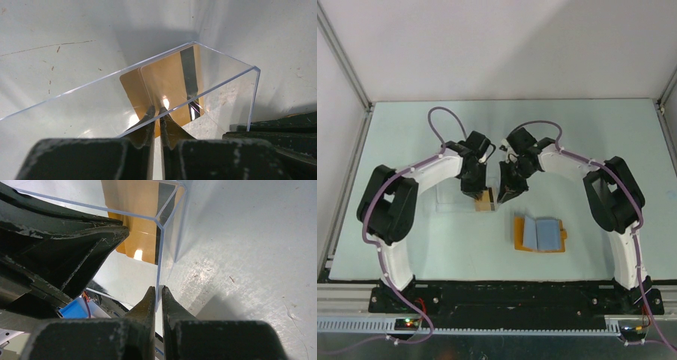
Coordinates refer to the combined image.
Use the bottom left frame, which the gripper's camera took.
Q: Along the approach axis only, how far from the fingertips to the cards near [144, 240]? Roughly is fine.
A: 5 cm
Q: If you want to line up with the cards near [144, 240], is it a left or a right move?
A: left
